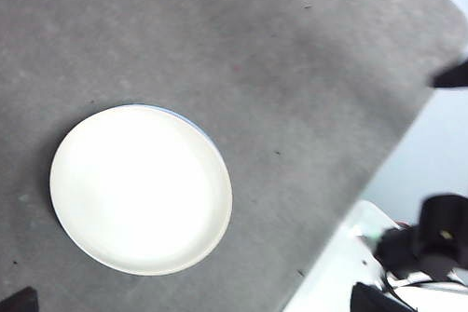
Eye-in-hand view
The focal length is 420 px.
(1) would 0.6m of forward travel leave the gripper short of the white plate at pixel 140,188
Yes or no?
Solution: no
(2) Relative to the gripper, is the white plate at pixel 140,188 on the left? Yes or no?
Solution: yes
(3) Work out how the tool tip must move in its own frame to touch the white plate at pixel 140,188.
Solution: left 0.067m, then down 0.095m, then forward 0.360m
